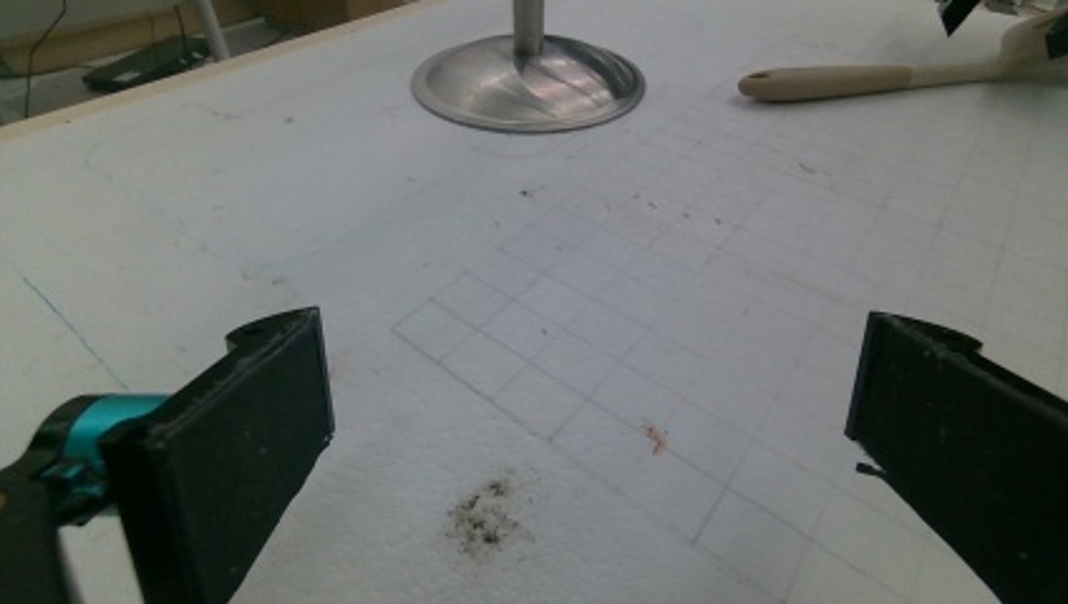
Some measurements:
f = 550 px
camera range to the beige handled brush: 388 millimetres
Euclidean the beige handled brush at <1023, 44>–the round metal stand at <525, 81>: 362 millimetres
